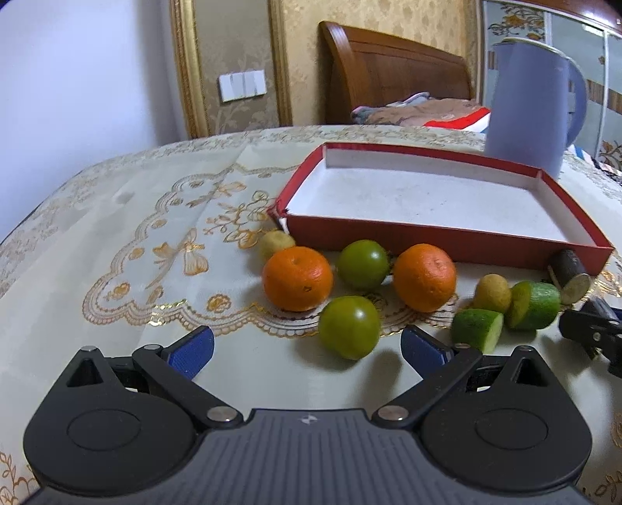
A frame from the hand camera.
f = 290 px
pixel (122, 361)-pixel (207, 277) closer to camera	Pixel (122, 361).
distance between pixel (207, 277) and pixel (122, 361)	0.132 meters.
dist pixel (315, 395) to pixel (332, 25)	1.311 meters.
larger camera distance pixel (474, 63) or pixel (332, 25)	Pixel (474, 63).
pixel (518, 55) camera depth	0.261 meters.
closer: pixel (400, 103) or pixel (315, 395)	Pixel (315, 395).
